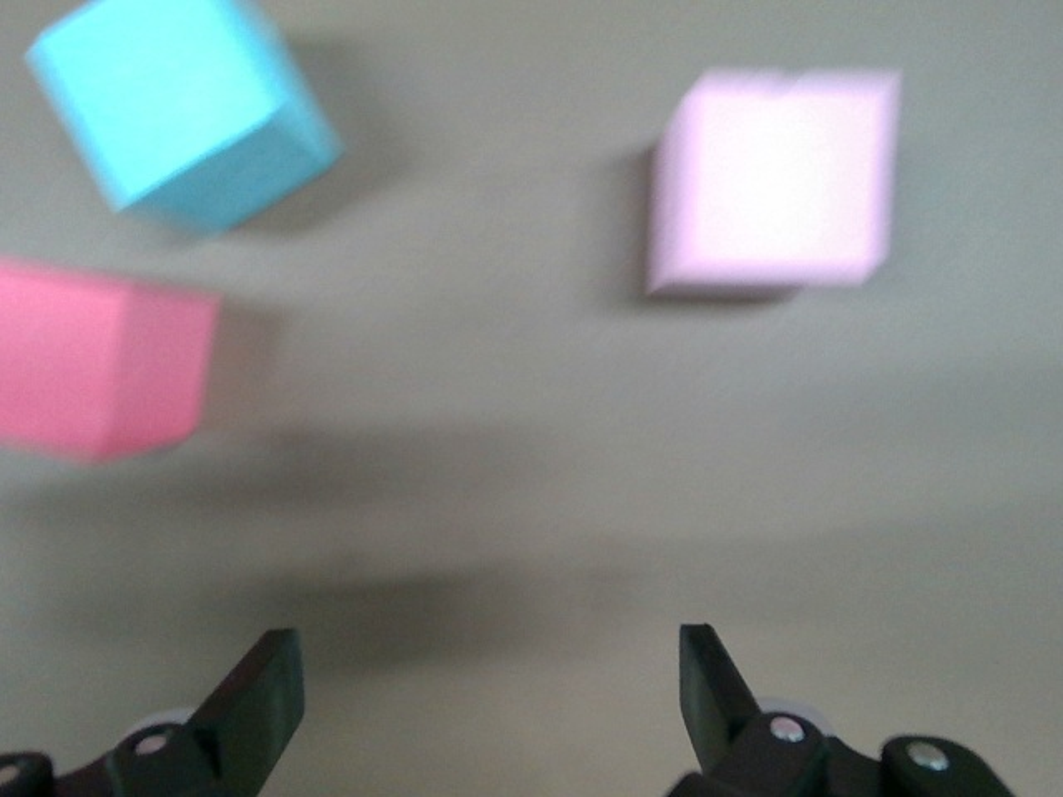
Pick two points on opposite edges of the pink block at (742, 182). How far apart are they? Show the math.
True span ≈ 9.9 cm
Opposite edges: (651, 182), (894, 182)
Apparent span = 894 - 651 = 243 px
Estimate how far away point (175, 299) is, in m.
0.243
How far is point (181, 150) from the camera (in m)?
0.207
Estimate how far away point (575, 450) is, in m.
0.273
